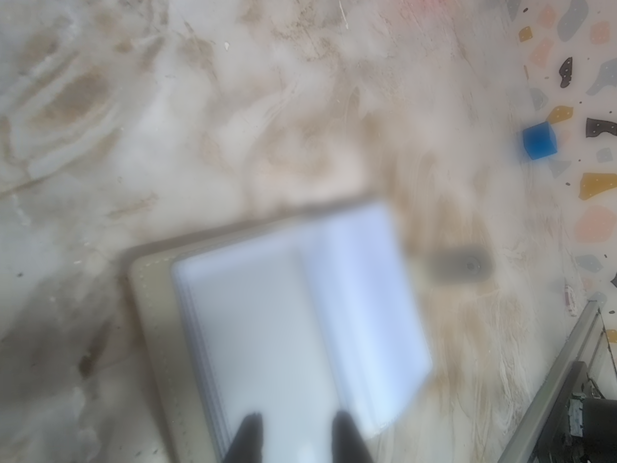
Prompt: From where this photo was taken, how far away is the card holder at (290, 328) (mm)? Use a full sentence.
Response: The card holder at (290, 328) sits 148 millimetres from the camera.

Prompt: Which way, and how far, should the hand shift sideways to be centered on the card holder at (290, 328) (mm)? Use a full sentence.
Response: The lateral shift required before the jaws line up with the card holder at (290, 328) is 1 millimetre left.

